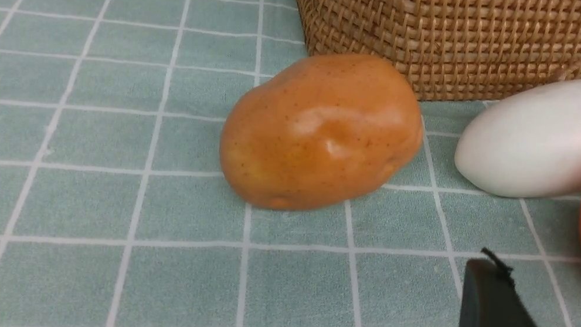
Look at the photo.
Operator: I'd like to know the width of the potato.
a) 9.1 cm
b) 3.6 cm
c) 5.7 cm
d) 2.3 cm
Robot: a
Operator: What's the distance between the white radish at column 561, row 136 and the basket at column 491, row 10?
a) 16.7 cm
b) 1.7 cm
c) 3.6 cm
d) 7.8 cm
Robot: d
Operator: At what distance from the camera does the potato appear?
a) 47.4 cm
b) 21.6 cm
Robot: b
